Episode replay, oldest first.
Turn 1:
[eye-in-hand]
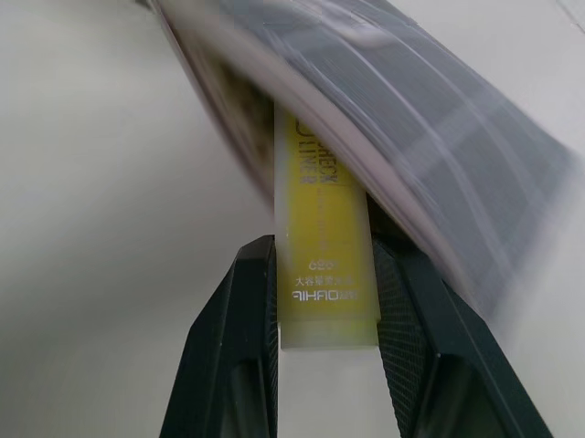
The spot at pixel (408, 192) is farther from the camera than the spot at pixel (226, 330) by 2 cm.
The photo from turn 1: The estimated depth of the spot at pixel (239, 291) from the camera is 7 cm.
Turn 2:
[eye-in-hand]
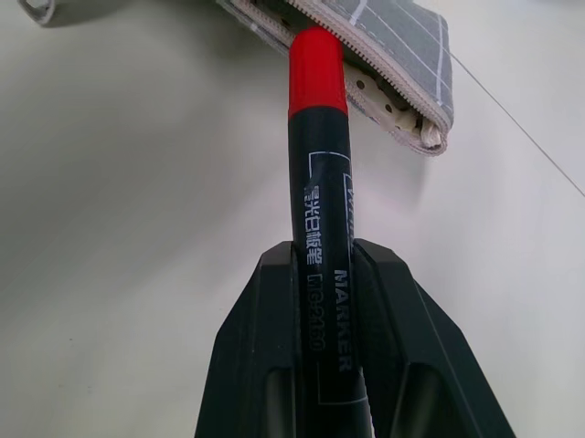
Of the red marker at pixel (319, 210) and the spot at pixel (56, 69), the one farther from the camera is the spot at pixel (56, 69).
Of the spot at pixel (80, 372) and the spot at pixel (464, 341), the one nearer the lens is the spot at pixel (464, 341).
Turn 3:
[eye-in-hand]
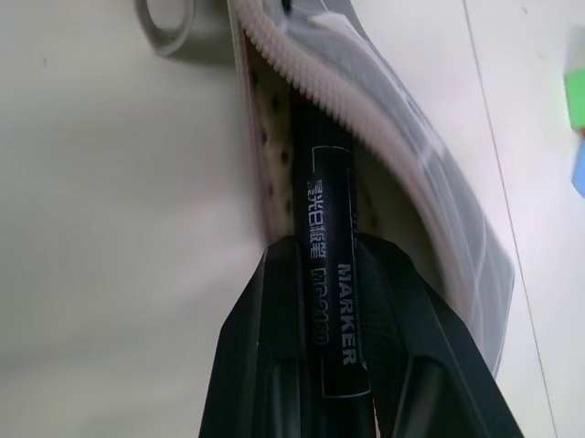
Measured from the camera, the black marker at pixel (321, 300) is 9 cm away.
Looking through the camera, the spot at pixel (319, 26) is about 8 cm away.
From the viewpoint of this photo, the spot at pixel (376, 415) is 7 cm away.
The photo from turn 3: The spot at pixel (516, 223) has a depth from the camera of 28 cm.
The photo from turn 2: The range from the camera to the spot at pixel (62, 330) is 12 cm.
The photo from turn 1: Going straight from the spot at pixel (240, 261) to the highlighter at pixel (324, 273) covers 2 cm.
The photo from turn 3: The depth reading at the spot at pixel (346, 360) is 8 cm.
